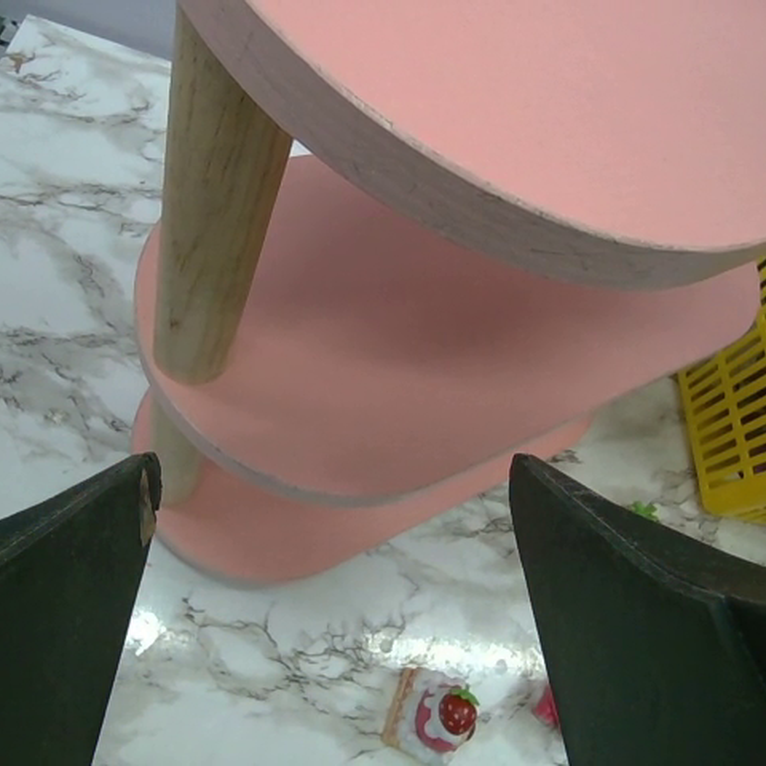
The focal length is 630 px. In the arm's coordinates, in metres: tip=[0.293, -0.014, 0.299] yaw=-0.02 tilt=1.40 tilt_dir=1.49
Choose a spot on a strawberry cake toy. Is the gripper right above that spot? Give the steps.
Strawberry cake toy: pixel (434, 710)
Spot straight below the gripper: (204, 639)
Gap right in the image ~ 0.128 m
Gap up in the image ~ -0.040 m
Image right, in the arm's axes = (cos(yaw), sin(yaw)) = (cos(-0.02), sin(-0.02)) = (1.000, -0.020)
Image up, in the arm's axes = (-sin(yaw), cos(yaw)) = (0.020, 1.000)
Move = gap right * image right + gap up * image up = 0.128 * (1.000, -0.020) + (-0.040) * (0.020, 1.000) = (0.127, -0.043) m
New position = tip + move = (0.293, -0.014) + (0.127, -0.043) = (0.420, -0.057) m
Distance to move = sqrt(0.127**2 + (-0.043)**2) = 0.134 m
Lined up (within 0.02 m)? 0.134 >= 0.02, so no
